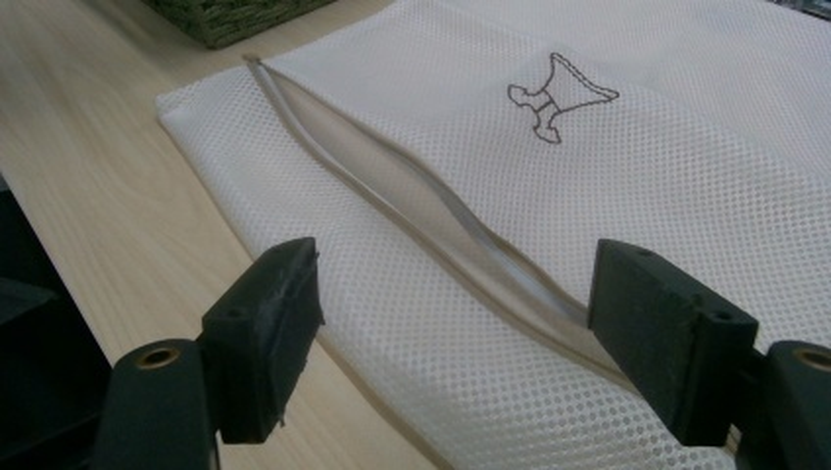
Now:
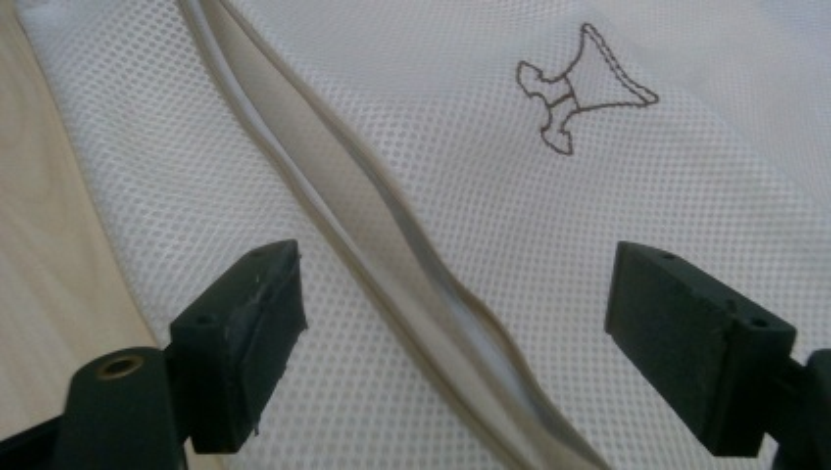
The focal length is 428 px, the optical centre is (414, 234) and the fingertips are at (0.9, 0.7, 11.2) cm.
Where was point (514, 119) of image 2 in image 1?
[512, 123]
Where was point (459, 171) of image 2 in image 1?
[479, 162]
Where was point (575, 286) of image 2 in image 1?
[581, 234]
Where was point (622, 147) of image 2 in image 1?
[598, 133]
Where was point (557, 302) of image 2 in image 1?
[570, 245]
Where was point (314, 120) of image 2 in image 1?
[369, 148]
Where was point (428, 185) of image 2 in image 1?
[459, 172]
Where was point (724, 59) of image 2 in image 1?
[674, 61]
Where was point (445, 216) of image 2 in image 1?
[475, 192]
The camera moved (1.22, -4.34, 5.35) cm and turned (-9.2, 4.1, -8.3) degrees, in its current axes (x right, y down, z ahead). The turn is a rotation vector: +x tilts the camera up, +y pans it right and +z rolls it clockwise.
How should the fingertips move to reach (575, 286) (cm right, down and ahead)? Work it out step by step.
Same point in image 1: (581, 234)
Lens distortion: small
With the camera's turn undone = (581, 234) rotated by (9.2, -4.1, 8.3) degrees = (551, 187)
Shift in y = 187 - 286 = -99 px
Pixels from centre = 187 - 234 = -47 px
Depth = (focal length * move down - pixels from centre * move ahead) / shift = (428 * (-4.34) - (-47) * 5.35) / (-99) = (-1857.52 - (-251.45)) / (-99) = -1606.07 / (-99) = 16.2 cm
Right of the camera = (x - centre x) * depth / focal length = (575 - 414) * 16.2 / 428 = 6.1 cm
Down from the camera = (y - centre y) * depth / focal length = (286 - 234) * 16.2 / 428 = 2.0 cm
Offset = (right, down, depth) - fingertips = (6.1, 2.0, 16.2) - (0.9, 0.7, 11.2) = (5.2, 1.3, 5.0) cm
Would closing now pinch that exact spot? no
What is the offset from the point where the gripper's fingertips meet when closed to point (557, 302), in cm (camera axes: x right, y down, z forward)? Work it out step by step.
Same point in image 1: (570, 245)
Lens distortion: small
With the camera's turn undone = (570, 245) rotated by (9.2, -4.1, 8.3) degrees = (539, 197)
Shift in y = 197 - 302 = -105 px
Pixels from centre = 197 - 234 = -37 px
Depth = (focal length * move down - pixels from centre * move ahead) / shift = (428 * (-4.34) - (-37) * 5.35) / (-105) = (-1857.52 - (-197.95)) / (-105) = -1659.57 / (-105) = 15.8 cm
Right of the camera = (x - centre x) * depth / focal length = (557 - 414) * 15.8 / 428 = 5.3 cm
Down from the camera = (y - centre y) * depth / focal length = (302 - 234) * 15.8 / 428 = 2.5 cm
Offset = (right, down, depth) - fingertips = (5.3, 2.5, 15.8) - (0.9, 0.7, 11.2) = (4.4, 1.8, 4.6) cm
Would closing now pinch that exact spot? no
